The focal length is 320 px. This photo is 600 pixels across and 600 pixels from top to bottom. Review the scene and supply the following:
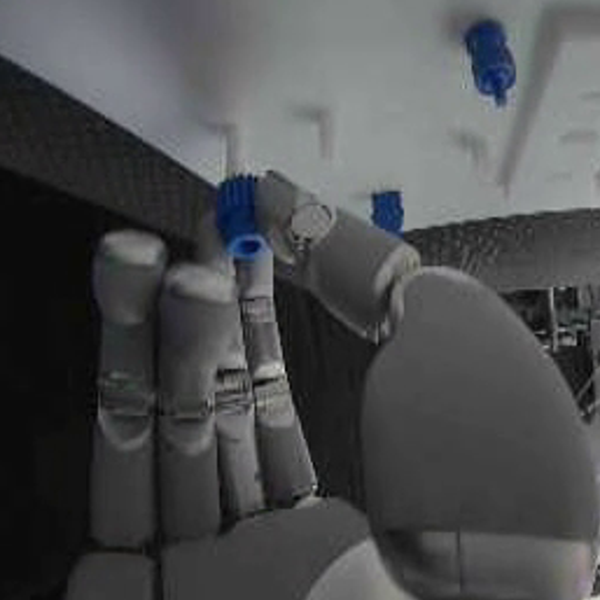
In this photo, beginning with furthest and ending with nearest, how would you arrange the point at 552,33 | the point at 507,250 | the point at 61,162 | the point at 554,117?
the point at 507,250
the point at 61,162
the point at 554,117
the point at 552,33

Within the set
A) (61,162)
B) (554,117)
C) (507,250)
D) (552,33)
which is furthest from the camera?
(507,250)

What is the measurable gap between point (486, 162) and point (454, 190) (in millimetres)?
36

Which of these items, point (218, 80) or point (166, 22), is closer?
point (166, 22)

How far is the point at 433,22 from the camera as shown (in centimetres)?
8.0

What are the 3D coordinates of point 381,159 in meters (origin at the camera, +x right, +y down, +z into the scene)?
(0.043, -0.060, 0.158)

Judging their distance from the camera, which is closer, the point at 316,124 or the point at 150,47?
the point at 150,47

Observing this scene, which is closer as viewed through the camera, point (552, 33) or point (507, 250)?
point (552, 33)

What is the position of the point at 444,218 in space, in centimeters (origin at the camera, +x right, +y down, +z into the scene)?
(11.2, -5.2, 22.8)

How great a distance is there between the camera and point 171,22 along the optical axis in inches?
3.16

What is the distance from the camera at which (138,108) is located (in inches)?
4.46

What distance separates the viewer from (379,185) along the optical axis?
0.18 metres

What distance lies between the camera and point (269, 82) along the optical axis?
4.28 inches

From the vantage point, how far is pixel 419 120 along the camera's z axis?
4.94 inches

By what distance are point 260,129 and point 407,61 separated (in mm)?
68

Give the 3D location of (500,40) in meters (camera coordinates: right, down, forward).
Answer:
(0.061, -0.066, 0.074)

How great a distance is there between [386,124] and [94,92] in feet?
0.40

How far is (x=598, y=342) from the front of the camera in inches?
33.70

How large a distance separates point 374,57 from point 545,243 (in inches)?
11.95

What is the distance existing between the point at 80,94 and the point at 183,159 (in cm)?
5.9

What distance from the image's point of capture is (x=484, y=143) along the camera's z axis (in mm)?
135

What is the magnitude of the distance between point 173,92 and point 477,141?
0.452 ft

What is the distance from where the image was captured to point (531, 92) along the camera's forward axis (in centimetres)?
9.3
